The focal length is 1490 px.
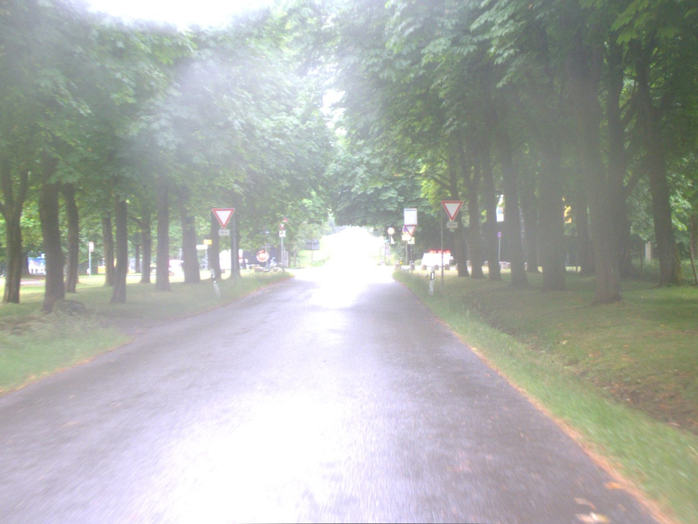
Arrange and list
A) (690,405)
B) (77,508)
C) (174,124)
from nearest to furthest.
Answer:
1. (77,508)
2. (690,405)
3. (174,124)

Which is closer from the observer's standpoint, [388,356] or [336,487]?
[336,487]

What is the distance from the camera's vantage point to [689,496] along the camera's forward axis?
8.66m

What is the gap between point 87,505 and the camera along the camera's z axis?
29.0 feet

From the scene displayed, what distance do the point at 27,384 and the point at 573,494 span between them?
33.5 feet

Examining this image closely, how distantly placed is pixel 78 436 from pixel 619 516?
5.24 metres

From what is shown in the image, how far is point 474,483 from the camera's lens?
9.51 meters

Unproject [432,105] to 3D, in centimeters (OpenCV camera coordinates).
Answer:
(270, -508, 4869)

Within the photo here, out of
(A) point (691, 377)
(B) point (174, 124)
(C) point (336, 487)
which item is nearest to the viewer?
(C) point (336, 487)

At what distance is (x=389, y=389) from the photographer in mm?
15704

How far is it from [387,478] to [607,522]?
178cm

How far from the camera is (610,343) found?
84.7ft

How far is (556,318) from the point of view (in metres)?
33.2

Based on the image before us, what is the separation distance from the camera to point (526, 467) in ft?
33.9

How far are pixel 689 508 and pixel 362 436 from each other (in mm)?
3908

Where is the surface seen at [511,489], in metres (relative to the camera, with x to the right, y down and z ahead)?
(1.00, 1.40, 9.25)

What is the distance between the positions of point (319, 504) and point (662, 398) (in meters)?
10.3

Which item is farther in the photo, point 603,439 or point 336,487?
point 603,439

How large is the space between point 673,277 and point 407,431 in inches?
1521

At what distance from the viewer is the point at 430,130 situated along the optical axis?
57.4 meters

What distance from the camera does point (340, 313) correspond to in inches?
1278

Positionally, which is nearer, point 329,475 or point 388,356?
point 329,475

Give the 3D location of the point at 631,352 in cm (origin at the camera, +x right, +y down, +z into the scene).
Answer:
(459, 146, 2428)
